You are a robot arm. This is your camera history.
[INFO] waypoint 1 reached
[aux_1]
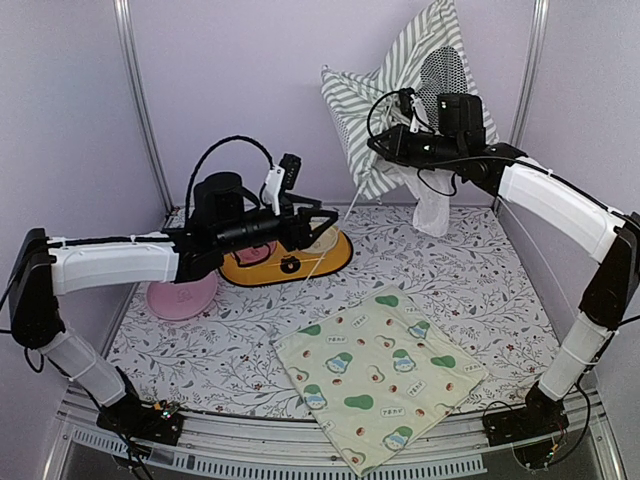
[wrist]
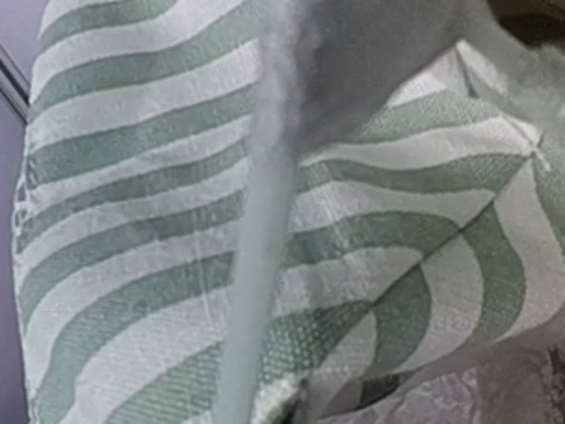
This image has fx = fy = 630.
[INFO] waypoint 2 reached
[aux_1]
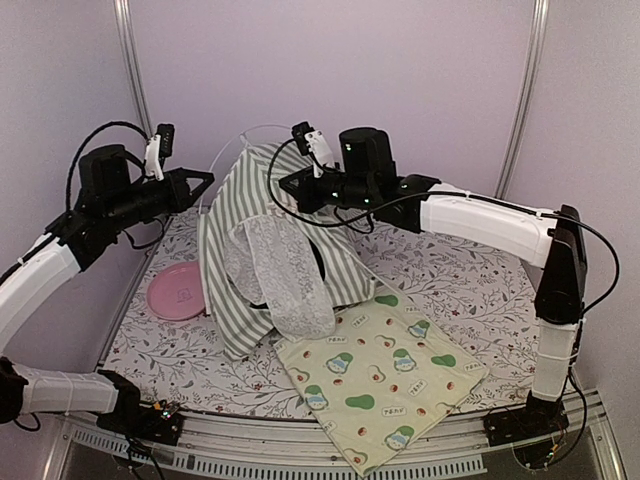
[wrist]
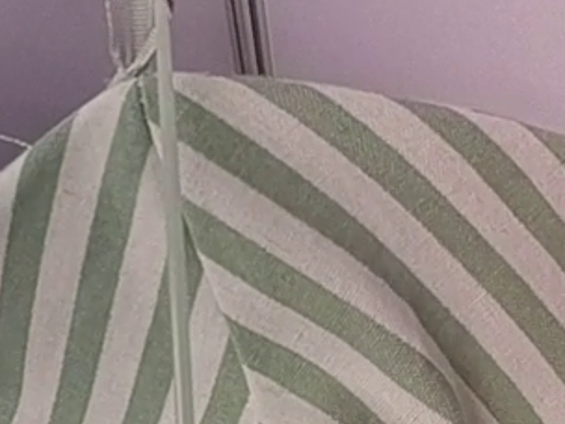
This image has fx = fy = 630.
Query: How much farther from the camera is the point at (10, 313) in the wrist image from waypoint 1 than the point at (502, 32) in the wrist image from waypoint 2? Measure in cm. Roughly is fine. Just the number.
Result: 30
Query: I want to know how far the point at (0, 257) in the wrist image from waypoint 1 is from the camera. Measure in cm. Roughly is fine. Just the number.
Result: 76
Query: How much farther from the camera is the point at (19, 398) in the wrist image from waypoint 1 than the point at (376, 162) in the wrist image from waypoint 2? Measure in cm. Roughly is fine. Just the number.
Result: 65
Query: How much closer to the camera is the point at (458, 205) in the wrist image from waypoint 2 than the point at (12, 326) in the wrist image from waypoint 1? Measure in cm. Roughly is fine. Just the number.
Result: 64
